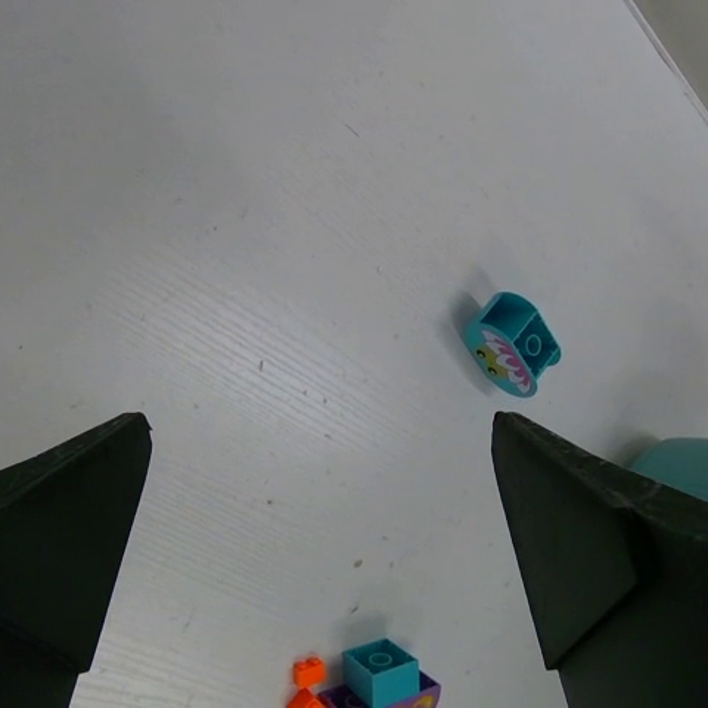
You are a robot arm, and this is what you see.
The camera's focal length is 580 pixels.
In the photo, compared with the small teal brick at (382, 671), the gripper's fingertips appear higher.
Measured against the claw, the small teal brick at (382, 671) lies right.
